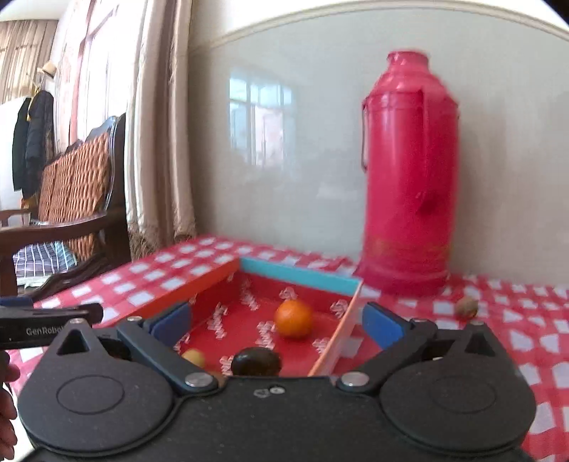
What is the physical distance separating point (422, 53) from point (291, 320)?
1.337 ft

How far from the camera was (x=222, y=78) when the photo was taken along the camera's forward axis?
1.928 ft

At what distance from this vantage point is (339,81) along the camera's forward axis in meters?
0.452

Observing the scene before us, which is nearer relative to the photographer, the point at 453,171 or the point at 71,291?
the point at 453,171

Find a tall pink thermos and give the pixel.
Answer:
[409,171]

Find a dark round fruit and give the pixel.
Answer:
(256,361)

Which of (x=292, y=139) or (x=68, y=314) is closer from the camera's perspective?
(x=68, y=314)

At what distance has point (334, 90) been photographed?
461 millimetres

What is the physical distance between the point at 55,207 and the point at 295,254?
4.604ft

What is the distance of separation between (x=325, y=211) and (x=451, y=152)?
295mm

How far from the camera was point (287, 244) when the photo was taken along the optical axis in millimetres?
605

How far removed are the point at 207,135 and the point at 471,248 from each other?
676 mm

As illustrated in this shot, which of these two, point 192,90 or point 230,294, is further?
point 192,90

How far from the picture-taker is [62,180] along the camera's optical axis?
40.84 inches

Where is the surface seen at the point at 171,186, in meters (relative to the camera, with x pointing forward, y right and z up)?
(0.652, -0.278, 0.143)

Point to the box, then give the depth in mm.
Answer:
[295,274], 322 mm

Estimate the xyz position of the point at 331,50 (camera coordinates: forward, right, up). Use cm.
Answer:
(43.7, 11.2, 39.5)

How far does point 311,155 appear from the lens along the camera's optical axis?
525 millimetres

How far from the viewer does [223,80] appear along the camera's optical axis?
58.7 centimetres

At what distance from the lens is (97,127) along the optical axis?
871 millimetres

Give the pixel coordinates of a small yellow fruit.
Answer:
(194, 356)
